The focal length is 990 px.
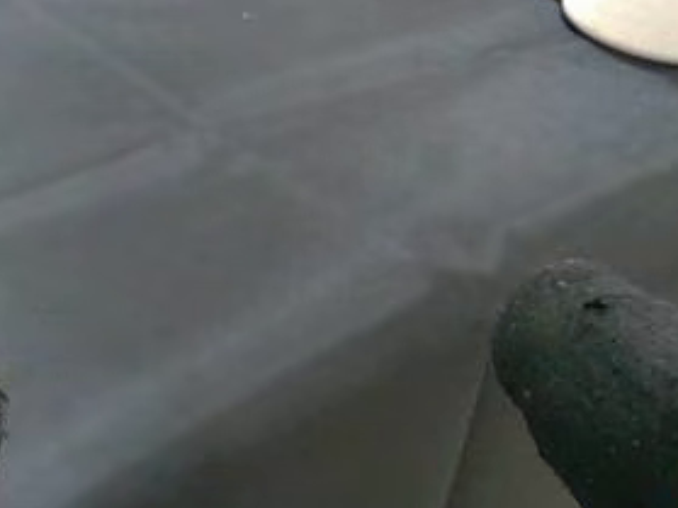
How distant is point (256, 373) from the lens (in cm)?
16.8

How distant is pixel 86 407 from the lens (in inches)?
5.86

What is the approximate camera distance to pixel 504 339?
104mm

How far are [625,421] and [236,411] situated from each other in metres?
0.088

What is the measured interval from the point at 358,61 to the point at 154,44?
0.188 feet

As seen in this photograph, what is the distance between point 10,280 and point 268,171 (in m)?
0.070

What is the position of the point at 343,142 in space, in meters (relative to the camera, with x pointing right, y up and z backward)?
(0.001, 0.027, -0.238)

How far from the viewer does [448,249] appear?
213 millimetres

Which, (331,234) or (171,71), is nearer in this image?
(331,234)

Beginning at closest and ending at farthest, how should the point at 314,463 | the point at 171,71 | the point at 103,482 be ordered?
the point at 103,482, the point at 314,463, the point at 171,71

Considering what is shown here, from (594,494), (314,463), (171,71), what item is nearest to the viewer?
(594,494)

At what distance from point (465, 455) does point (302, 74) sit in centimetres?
11.0

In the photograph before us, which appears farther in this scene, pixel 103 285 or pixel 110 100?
pixel 110 100

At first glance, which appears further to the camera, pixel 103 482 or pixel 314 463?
pixel 314 463

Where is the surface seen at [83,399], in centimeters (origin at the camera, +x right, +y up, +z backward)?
(-4.0, -2.3, -15.0)

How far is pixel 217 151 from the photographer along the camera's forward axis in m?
0.221

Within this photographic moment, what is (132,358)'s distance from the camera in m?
0.161

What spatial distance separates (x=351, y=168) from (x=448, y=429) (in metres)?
0.063

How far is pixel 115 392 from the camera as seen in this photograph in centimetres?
15.4

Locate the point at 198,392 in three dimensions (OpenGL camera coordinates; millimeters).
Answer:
(-23, -23, -160)

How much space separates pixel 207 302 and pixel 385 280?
0.039m

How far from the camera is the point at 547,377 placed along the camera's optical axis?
9.5 centimetres

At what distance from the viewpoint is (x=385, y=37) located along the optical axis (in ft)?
0.963
